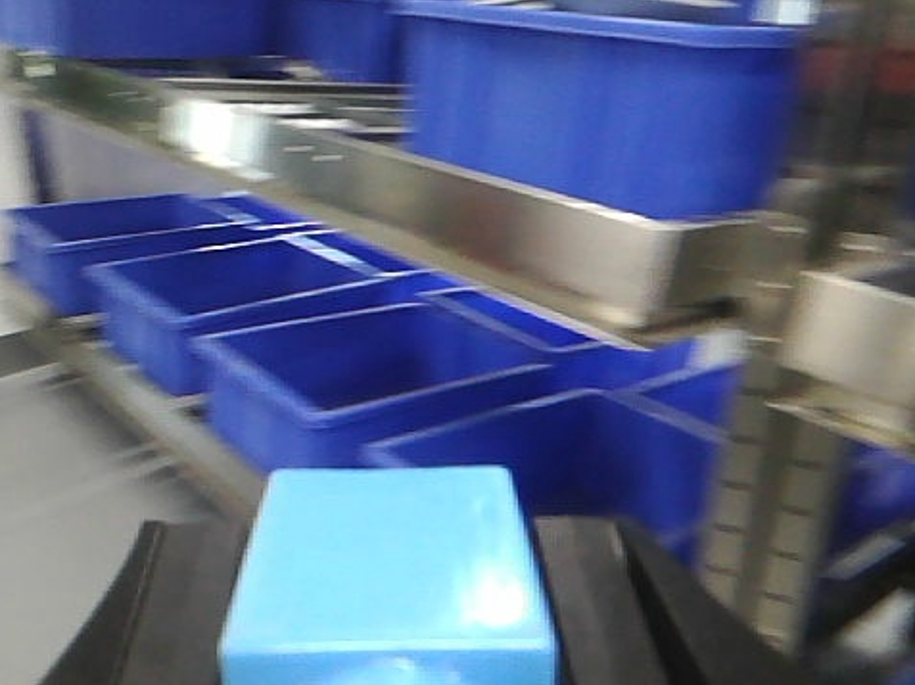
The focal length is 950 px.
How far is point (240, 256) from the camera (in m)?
1.90
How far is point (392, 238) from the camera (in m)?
0.96
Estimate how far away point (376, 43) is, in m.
1.64
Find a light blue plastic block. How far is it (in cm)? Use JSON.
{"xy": [394, 565], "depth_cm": 9.8}
